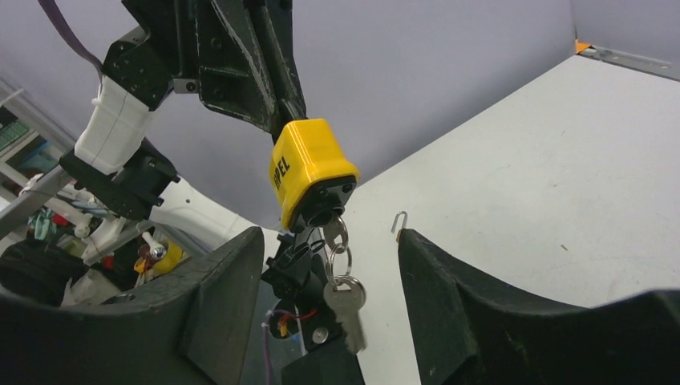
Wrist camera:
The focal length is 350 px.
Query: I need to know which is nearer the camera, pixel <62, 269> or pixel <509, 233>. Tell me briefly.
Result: Pixel <509, 233> is closer.
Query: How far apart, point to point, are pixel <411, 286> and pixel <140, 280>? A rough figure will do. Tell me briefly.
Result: About 44 inches.
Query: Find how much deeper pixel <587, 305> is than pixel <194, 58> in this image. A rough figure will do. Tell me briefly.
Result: The gap is 8 inches.
